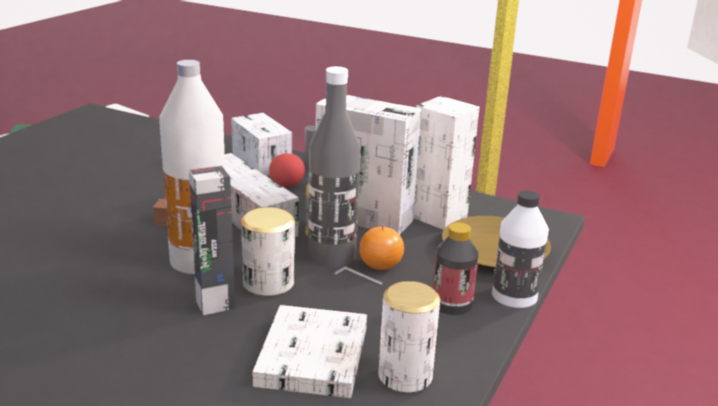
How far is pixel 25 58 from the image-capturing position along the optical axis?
5.172m

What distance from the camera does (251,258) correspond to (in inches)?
43.98

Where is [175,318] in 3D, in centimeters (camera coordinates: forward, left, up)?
(108.4, 25.0, -15.7)

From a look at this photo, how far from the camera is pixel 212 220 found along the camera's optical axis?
3.405 feet

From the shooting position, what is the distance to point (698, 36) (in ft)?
19.509

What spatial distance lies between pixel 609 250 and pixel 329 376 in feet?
7.863

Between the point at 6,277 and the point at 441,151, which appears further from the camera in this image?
the point at 441,151

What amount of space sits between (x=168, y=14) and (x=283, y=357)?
5.912 meters

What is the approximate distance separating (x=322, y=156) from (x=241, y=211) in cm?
22.1

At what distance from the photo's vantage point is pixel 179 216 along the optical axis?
115.3 cm

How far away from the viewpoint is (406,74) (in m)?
5.194

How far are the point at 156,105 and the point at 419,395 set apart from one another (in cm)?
377.8

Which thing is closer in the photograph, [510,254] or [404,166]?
[510,254]

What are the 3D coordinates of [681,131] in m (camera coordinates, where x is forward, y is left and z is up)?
(4.396, -1.779, 0.395)

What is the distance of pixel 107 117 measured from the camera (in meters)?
1.781

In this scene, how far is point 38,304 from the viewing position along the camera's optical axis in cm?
110.2

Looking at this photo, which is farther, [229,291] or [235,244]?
[235,244]

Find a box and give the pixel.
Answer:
[259, 140]
